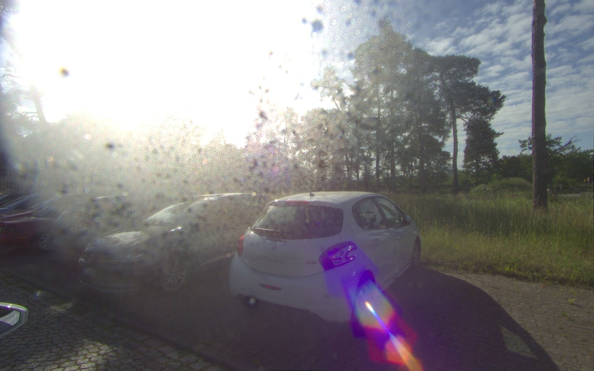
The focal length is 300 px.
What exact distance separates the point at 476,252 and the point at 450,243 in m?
0.75

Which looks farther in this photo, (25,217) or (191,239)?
(25,217)

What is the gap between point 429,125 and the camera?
45.9 metres

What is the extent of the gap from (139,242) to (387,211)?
11.9 ft

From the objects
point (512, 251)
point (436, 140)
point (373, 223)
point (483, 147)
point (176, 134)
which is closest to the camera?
point (373, 223)

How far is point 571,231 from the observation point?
21.6ft

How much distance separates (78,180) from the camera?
64.2 meters

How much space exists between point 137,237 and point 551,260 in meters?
6.80

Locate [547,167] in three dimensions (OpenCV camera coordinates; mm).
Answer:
(9928, -914, 12061)

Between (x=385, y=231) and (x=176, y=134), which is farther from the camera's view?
(x=176, y=134)

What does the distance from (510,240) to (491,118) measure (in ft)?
138

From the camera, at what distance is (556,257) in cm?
565

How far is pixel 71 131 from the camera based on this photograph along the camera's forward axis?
17.2 metres

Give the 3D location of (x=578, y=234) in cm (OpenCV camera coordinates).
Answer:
(589, 87, 636)

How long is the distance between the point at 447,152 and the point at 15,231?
52.2 meters

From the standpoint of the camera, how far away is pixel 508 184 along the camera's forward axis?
57.6 meters

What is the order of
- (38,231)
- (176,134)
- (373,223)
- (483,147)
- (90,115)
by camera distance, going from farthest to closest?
1. (483,147)
2. (176,134)
3. (90,115)
4. (38,231)
5. (373,223)

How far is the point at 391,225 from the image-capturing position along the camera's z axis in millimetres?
4440

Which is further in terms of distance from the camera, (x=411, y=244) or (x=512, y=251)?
(x=512, y=251)

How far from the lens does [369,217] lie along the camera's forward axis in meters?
3.79

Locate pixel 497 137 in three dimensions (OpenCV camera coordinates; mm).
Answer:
(25865, -6711, 39347)

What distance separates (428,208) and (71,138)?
18.3m

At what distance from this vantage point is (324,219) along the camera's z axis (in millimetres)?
3333
